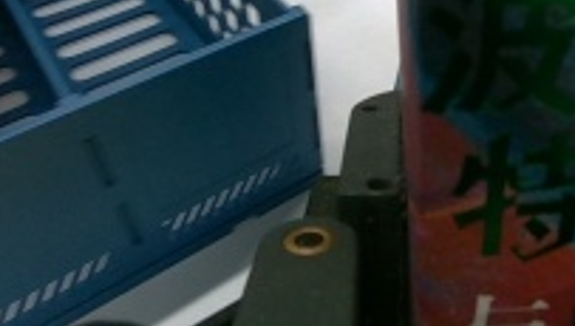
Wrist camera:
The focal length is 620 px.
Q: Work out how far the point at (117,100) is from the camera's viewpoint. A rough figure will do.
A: The point at (117,100) appears at a camera distance of 21 cm.
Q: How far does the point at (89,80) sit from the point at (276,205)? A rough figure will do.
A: Between the point at (276,205) and the point at (89,80), the distance is 13 cm.
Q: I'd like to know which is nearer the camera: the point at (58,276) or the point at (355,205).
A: From the camera's viewpoint, the closer of the point at (58,276) and the point at (355,205) is the point at (355,205).
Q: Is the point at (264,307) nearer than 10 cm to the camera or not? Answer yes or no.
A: Yes
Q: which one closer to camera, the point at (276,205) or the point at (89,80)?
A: In the depth comparison of the point at (276,205) and the point at (89,80), the closer one is the point at (276,205).
